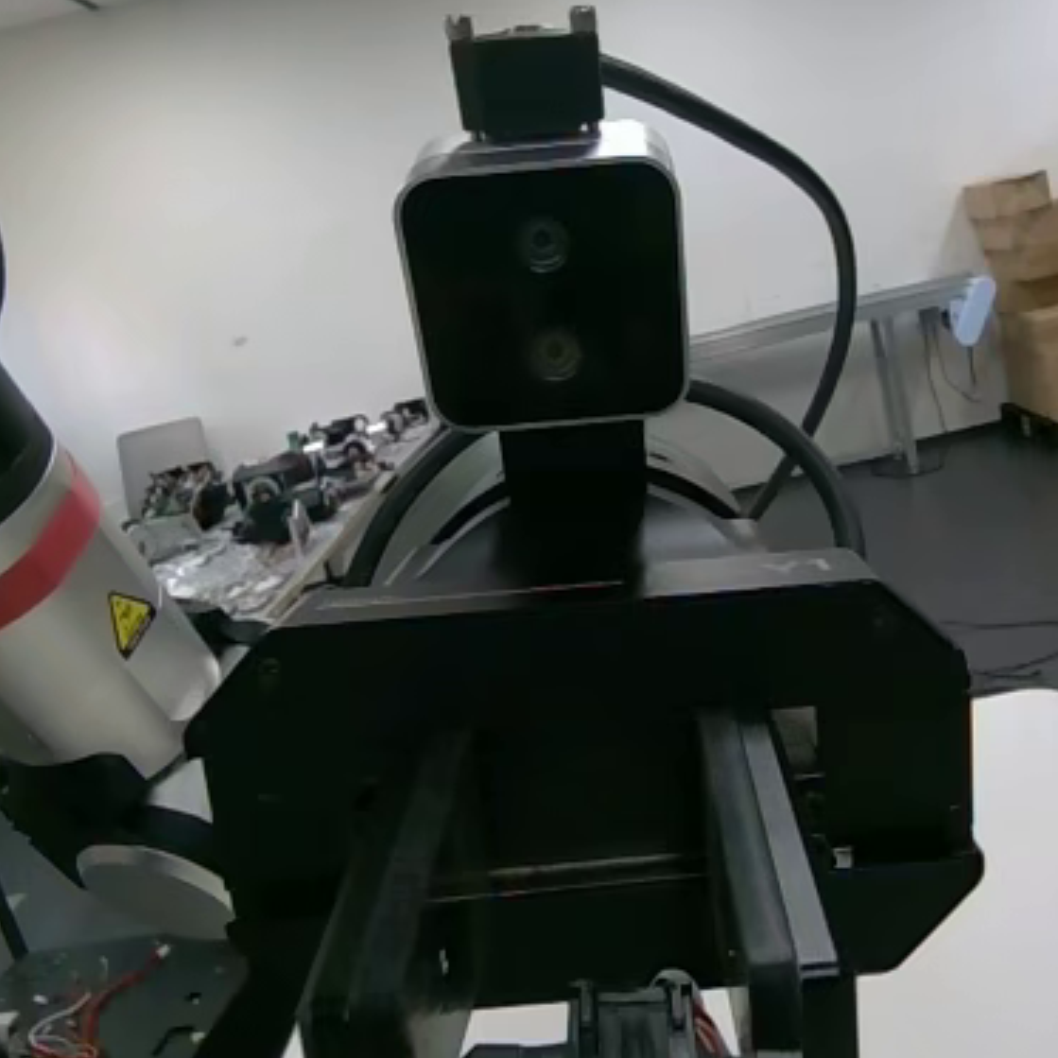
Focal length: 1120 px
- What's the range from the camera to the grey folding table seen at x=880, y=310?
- That's 482.8 centimeters.
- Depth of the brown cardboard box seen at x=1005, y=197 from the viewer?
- I'd estimate 463.2 centimeters.
